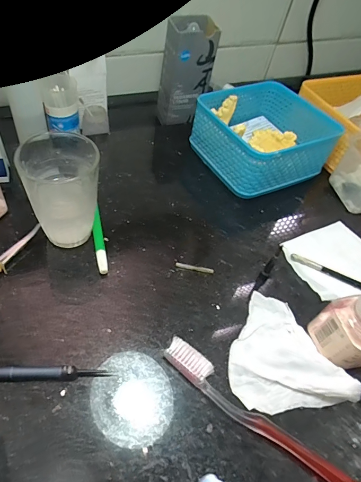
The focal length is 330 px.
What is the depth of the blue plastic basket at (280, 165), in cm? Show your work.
Endpoints: (189, 136), (342, 136)
Real span: about 19.0 cm
Apparent span = 342 - 189 = 153 px
Distance = focal length * real span / apparent span = 330 * 19.0 / 153 = 41.0 cm
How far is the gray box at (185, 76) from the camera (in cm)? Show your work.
Endpoints: (195, 15), (180, 124)
Real span: about 14.9 cm
Apparent span = sqrt((195 - 180)^2 + (124 - 15)^2) = 110 px
Distance = focal length * real span / apparent span = 330 * 14.9 / 110 = 44.7 cm
